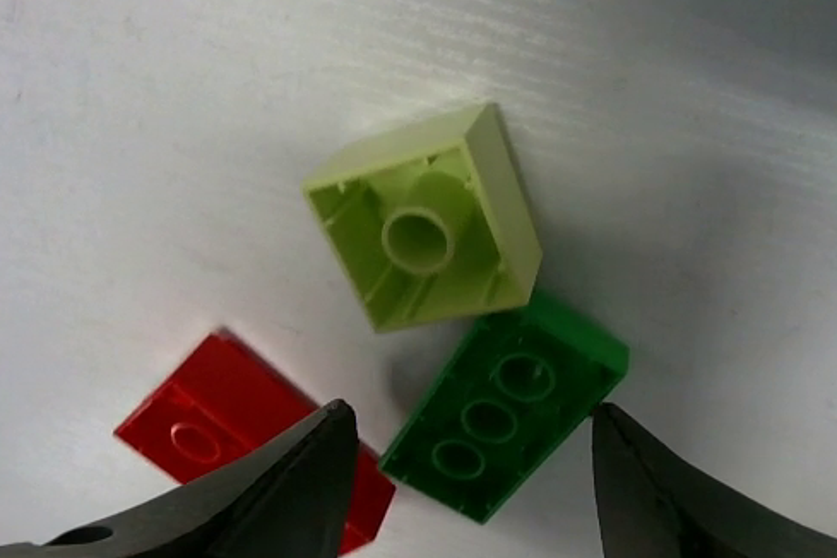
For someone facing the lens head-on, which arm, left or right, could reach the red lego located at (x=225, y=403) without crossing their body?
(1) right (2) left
1
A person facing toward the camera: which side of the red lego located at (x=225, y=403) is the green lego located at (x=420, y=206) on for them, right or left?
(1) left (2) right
1
